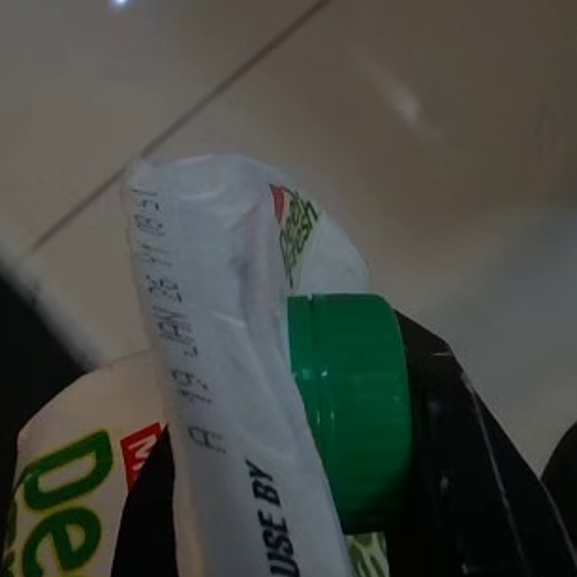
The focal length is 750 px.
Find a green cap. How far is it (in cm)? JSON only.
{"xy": [348, 401], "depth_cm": 7.3}
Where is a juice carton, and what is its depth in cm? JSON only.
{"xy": [218, 427], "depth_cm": 6.5}
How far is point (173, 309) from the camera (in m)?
0.071
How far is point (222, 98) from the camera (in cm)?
61.0
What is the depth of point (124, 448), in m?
0.120
